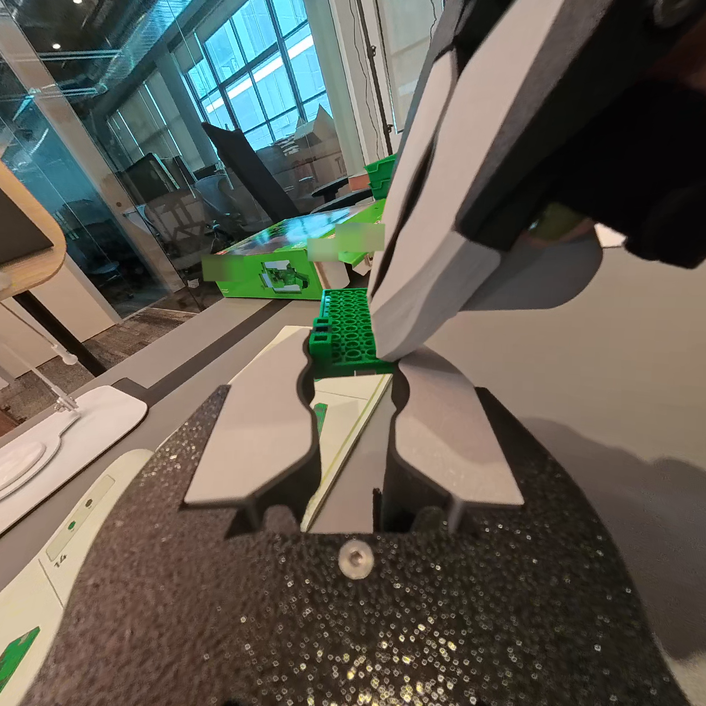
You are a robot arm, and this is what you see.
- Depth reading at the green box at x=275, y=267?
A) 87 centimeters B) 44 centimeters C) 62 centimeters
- B)
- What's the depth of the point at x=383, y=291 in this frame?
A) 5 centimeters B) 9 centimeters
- B)
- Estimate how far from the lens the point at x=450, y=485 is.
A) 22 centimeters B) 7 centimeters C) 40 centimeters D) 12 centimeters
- B)
